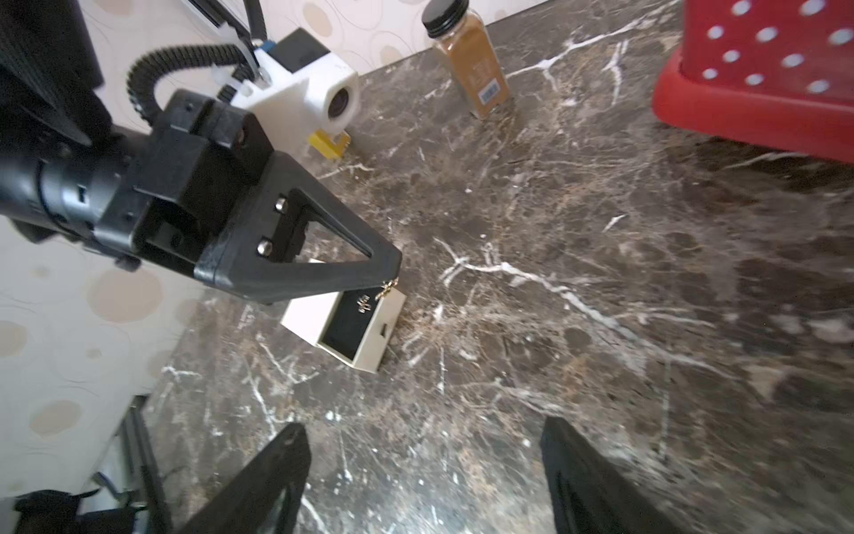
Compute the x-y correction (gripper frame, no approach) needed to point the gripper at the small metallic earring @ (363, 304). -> left: 6.6 cm and down: 8.0 cm
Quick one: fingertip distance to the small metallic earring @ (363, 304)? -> around 21.8 cm
